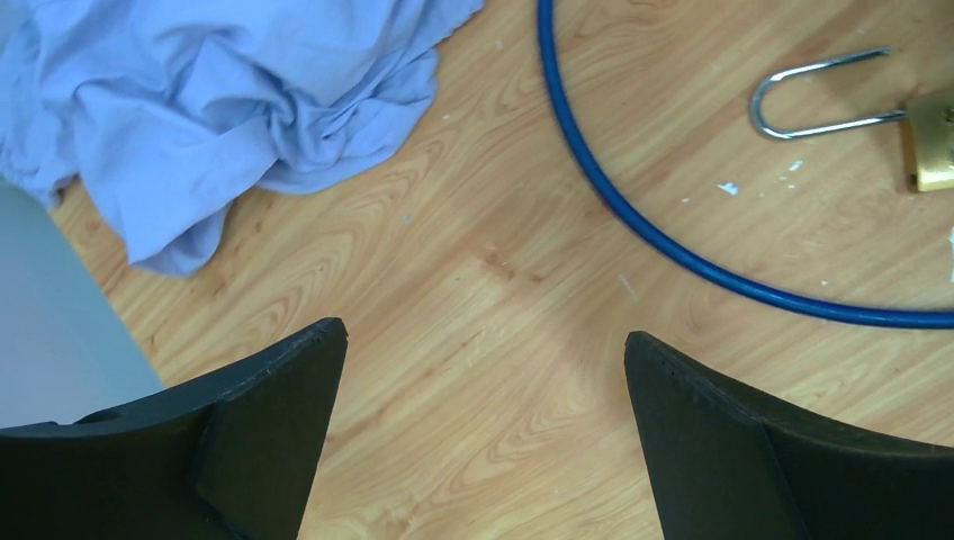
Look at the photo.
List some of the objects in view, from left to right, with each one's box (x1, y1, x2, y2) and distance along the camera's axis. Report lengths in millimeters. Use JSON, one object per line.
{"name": "blue cloth", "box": [0, 0, 483, 276], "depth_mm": 319}
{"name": "blue cable", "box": [538, 0, 954, 330], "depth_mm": 340}

